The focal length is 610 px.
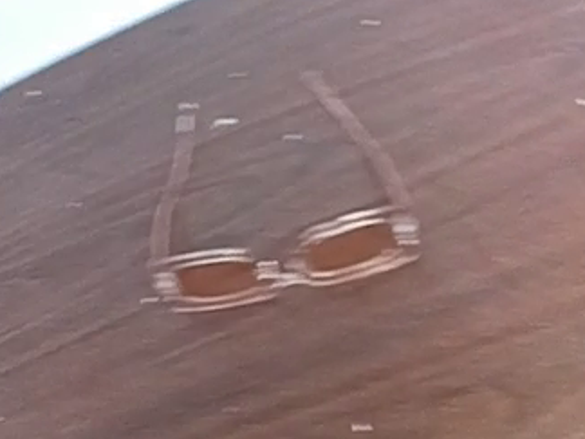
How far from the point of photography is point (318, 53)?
45.1cm

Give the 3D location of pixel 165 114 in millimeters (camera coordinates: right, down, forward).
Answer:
(-99, -80, 458)

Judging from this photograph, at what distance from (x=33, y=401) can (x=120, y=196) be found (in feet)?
0.51

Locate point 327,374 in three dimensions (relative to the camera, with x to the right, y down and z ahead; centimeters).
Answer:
(1.8, 8.3, 31.6)

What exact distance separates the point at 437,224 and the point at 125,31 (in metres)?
0.35

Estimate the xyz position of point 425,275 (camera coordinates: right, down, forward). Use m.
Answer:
(0.074, 0.032, 0.332)

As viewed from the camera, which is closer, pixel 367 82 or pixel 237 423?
pixel 237 423

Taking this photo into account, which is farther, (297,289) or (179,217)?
(179,217)

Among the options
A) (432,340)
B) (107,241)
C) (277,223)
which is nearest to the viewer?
(432,340)

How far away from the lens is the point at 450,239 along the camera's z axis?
1.115ft

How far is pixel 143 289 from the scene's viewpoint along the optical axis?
1.228 ft

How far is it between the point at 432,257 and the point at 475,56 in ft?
0.54

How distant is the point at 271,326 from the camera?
340mm

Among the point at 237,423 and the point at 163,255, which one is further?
the point at 163,255

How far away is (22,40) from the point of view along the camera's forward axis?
0.54m

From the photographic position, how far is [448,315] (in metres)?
0.32

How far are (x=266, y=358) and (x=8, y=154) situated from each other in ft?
1.00

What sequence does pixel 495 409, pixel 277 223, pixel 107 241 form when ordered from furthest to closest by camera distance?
pixel 107 241 > pixel 277 223 > pixel 495 409

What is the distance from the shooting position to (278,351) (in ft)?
1.08

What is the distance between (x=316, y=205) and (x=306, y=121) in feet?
0.23

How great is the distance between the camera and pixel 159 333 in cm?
35.5

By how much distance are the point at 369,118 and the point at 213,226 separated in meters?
0.13

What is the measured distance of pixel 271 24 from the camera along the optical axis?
1.592ft
